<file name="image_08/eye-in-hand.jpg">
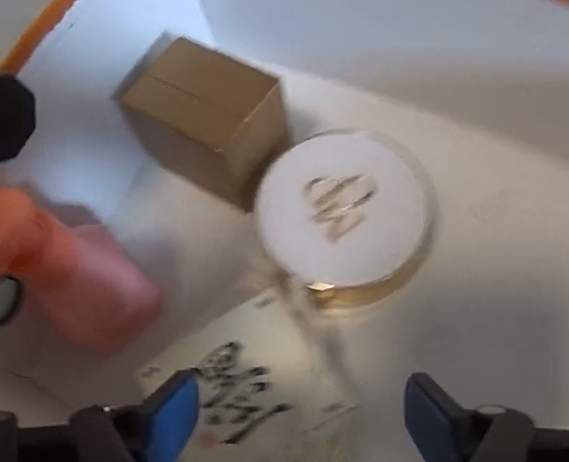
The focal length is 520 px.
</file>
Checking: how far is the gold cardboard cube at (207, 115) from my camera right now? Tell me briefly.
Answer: I'd say 22.1 centimetres.
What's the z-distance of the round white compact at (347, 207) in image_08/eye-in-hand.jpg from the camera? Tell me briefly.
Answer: Close to 22.4 centimetres.
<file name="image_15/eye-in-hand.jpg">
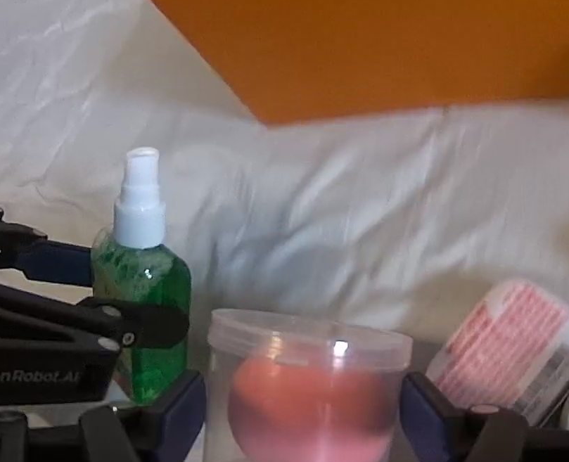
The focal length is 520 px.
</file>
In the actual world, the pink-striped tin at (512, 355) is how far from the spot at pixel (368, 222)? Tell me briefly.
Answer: It's about 10.9 centimetres.
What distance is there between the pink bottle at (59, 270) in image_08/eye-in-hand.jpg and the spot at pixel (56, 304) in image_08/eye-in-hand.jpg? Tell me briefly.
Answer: approx 1.8 centimetres
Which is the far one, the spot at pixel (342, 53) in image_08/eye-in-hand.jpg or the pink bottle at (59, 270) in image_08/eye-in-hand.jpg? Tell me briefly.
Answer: The spot at pixel (342, 53) in image_08/eye-in-hand.jpg is deeper.
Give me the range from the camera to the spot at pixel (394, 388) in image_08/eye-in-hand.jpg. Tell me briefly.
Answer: Close to 21.5 centimetres.
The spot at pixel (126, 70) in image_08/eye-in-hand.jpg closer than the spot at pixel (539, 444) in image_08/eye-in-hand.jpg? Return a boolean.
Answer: false
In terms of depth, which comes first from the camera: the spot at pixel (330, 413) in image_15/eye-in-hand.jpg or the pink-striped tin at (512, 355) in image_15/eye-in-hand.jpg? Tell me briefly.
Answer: The spot at pixel (330, 413) in image_15/eye-in-hand.jpg is the nearer one.
